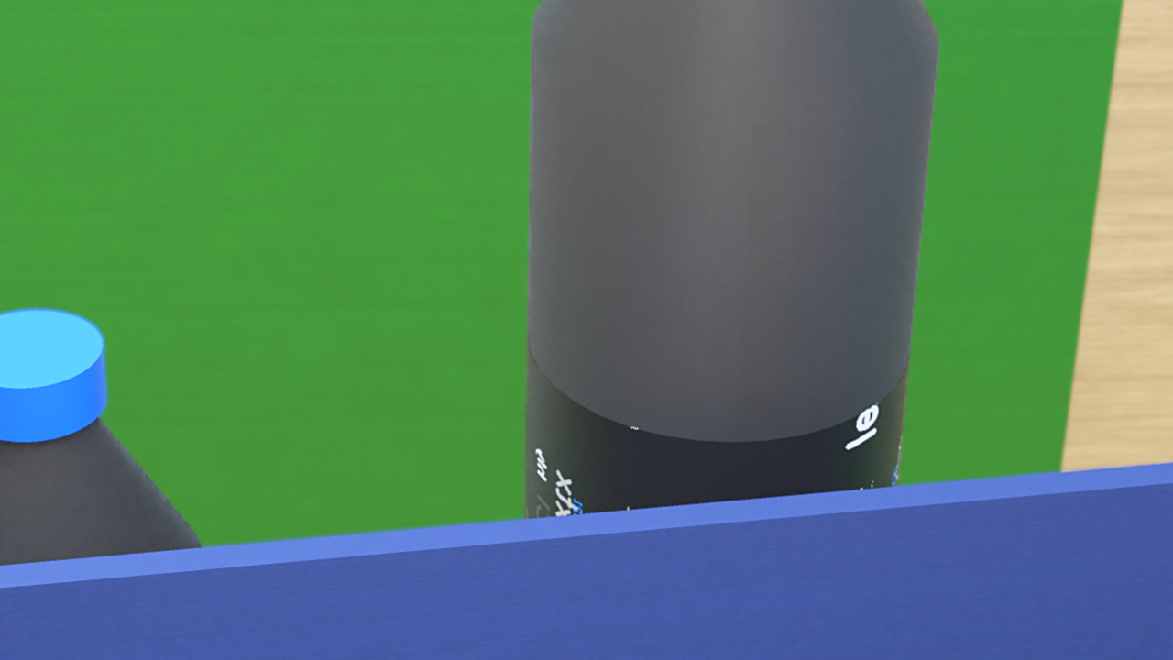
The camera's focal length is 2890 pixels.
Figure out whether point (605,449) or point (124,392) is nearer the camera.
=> point (605,449)
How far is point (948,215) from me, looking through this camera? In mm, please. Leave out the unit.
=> 1837
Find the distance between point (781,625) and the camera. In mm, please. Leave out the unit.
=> 592
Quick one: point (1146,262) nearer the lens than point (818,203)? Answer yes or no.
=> no
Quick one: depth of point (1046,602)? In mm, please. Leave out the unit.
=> 602
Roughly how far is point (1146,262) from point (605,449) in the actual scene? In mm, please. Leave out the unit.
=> 1972
